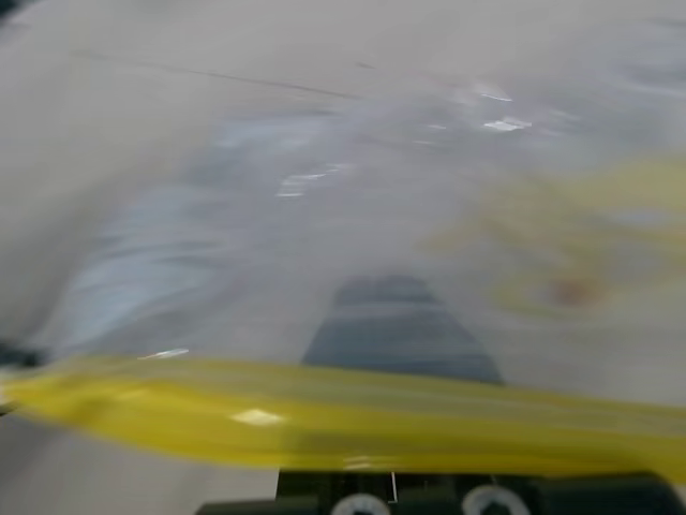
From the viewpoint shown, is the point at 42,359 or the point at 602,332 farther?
the point at 42,359

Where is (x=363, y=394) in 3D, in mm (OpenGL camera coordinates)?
(7, -40, -123)

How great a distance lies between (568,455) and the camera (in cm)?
7.8

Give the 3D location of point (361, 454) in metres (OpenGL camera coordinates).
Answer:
(0.004, -0.040, -0.084)

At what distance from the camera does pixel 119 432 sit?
0.14 metres

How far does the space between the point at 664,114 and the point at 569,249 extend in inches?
2.59

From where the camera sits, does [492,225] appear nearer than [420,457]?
No

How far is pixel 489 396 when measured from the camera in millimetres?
116

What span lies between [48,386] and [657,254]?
21.3 cm

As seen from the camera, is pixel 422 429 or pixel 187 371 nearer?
pixel 422 429

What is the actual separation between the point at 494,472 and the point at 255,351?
102 millimetres

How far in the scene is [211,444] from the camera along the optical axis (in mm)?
126

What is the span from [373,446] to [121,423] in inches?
3.68

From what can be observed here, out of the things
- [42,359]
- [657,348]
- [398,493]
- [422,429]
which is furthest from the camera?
[42,359]

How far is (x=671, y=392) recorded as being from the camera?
0.383ft

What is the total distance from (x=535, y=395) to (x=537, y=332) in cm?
2.4

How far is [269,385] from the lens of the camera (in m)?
0.14

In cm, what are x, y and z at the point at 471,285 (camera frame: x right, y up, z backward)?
(4.6, -1.0, -14.8)

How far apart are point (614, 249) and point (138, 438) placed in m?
0.17

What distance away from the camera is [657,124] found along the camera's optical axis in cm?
15.4

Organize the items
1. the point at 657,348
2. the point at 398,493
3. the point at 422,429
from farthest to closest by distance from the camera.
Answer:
the point at 657,348 > the point at 422,429 > the point at 398,493

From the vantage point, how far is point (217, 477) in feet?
0.41

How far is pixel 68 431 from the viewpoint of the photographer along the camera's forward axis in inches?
5.91
